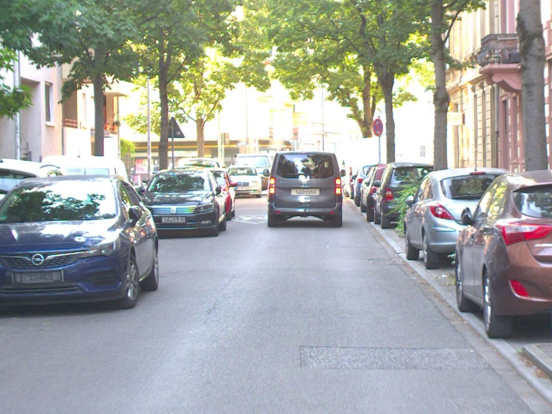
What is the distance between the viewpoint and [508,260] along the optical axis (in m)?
13.4

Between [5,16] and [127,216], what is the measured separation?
254 centimetres

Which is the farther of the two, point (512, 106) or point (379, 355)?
point (512, 106)

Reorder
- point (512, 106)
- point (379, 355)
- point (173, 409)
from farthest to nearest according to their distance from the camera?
point (512, 106) > point (379, 355) > point (173, 409)

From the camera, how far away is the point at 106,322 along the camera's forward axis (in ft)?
52.1

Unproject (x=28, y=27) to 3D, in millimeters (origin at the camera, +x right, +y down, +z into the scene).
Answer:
(-2672, -1925, 17177)

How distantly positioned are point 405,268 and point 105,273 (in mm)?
8159

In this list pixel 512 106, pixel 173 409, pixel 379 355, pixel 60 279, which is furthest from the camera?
pixel 512 106

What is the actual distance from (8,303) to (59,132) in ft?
114

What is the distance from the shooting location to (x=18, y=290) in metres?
16.7

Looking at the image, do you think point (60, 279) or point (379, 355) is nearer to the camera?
point (379, 355)

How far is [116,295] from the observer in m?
16.8

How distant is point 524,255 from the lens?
1335 centimetres

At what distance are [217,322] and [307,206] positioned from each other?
74.8 feet

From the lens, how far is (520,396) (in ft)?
34.7

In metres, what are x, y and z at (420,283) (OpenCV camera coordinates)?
(1.91, 1.00, 20.89)

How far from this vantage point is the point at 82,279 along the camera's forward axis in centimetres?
1657

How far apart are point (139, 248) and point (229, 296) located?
6.13ft

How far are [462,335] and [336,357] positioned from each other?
6.81 feet

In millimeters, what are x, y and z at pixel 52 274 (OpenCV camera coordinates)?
(-2323, 692, 16540)

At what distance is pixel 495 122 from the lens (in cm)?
5887

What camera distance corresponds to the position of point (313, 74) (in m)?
69.8
